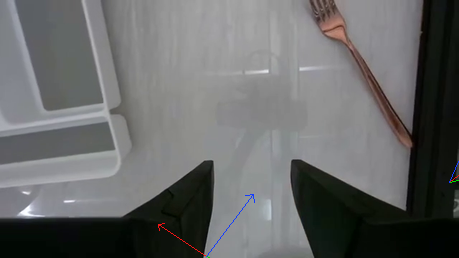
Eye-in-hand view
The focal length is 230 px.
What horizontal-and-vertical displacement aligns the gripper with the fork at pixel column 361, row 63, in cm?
12.1 to the right / 3.8 up
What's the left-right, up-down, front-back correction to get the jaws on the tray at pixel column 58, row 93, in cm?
21.3 to the left / 0.1 up / 17.4 forward
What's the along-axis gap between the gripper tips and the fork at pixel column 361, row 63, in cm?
14.3
